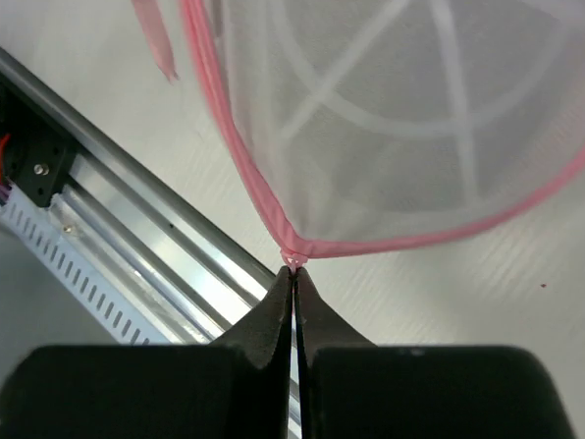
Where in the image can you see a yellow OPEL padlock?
No yellow OPEL padlock in view, so I can't say.
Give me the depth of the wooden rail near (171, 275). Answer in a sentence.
I can't tell, because I don't see any wooden rail.
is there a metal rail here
Yes
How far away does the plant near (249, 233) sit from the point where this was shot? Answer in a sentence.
I can't spot any plant.
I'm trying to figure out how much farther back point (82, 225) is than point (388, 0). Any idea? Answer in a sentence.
The depth of point (82, 225) exceeds that of point (388, 0) by 0.114 meters.
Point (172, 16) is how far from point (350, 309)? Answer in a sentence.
From point (350, 309) to point (172, 16) it is 0.233 meters.
